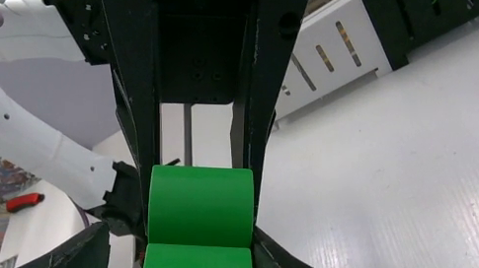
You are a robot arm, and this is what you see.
fingertips—the rounded green brick @ 200,206 distance? I need it in mm. Digits only.
33

